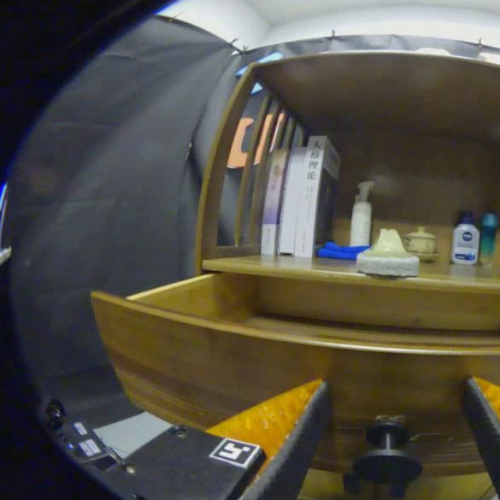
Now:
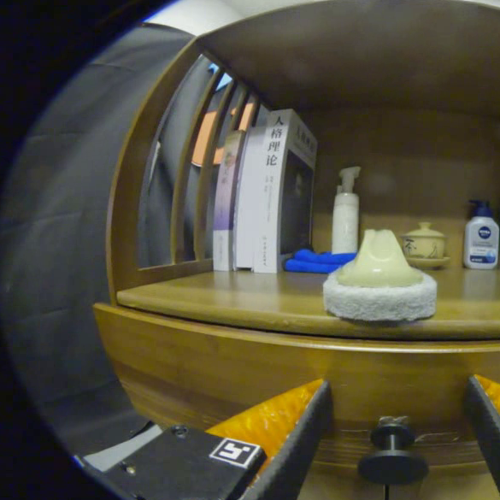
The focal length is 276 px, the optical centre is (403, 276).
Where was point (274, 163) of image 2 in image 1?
[313, 178]
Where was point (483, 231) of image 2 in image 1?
[466, 235]
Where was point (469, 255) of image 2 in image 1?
[454, 253]
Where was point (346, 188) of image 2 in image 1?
[362, 198]
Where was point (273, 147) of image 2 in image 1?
[313, 165]
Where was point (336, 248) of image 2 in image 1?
[353, 242]
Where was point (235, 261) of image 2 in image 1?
[279, 248]
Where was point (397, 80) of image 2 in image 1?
[405, 115]
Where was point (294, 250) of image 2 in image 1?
[323, 242]
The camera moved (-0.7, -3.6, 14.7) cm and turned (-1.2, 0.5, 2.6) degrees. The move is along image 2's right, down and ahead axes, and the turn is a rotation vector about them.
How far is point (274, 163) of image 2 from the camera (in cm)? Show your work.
Same point in image 1: (313, 178)
Lens distortion: too large to triangulate
Estimated depth ≈ 30.9 cm
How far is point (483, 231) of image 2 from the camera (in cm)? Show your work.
Same point in image 1: (466, 235)
Lens distortion: too large to triangulate
Estimated depth ≈ 46.0 cm
